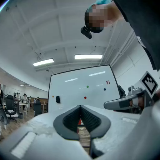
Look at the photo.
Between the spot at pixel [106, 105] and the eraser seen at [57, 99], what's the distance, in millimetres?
706 mm
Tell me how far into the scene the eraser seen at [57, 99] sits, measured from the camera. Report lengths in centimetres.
65.6 cm
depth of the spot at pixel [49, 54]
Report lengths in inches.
86.9 in
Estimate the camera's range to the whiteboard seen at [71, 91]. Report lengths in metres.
0.704 m
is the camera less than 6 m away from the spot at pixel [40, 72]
yes
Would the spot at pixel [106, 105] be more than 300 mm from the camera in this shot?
no
